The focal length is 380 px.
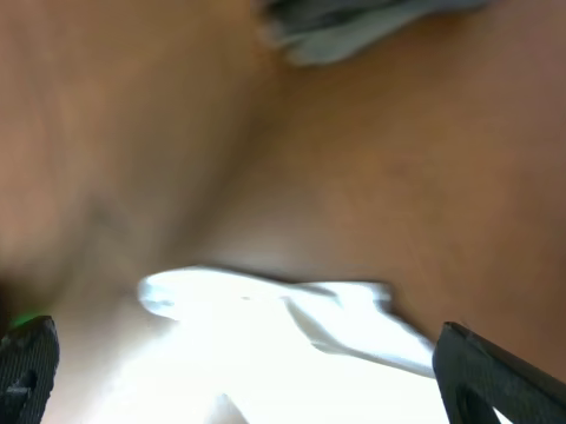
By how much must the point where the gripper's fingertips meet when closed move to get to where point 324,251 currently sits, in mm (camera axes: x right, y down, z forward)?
(45, 0, 248)

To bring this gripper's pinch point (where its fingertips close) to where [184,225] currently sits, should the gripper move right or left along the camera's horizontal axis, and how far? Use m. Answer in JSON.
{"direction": "left", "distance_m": 0.090}

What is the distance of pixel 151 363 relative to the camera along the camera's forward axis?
355mm

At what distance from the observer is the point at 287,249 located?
0.35m

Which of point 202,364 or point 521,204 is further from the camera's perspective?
point 202,364

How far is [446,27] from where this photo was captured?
1.182 feet

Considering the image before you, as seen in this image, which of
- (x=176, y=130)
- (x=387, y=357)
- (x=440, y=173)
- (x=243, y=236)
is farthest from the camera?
(x=176, y=130)

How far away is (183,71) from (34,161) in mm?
214

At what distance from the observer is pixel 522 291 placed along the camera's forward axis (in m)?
0.31

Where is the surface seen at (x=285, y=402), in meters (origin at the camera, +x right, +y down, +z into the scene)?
(0.002, 0.161, 0.324)

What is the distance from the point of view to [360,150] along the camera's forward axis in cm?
35.4

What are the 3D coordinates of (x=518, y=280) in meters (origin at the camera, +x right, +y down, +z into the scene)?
(0.179, 0.053, 0.309)

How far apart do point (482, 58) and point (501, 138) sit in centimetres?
7.5

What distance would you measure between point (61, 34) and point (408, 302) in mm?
513

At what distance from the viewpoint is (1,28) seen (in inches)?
19.48

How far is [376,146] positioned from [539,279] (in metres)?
0.16

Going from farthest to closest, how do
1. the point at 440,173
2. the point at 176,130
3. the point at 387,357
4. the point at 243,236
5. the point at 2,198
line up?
the point at 2,198, the point at 176,130, the point at 243,236, the point at 440,173, the point at 387,357

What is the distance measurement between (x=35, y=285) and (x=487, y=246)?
17.61 inches

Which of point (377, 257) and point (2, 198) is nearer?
point (377, 257)

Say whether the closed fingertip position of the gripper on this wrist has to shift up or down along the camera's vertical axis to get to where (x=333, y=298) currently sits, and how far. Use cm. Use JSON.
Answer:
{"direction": "down", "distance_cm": 4.0}

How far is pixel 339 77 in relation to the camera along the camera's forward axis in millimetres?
373

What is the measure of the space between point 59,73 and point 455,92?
17.70 inches

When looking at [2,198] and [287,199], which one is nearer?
[287,199]

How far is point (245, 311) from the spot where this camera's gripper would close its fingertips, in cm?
25.9

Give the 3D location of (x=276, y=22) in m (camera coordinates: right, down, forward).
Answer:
(-0.007, -0.175, 0.353)

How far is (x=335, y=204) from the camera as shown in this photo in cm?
35.0

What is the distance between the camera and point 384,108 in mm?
358
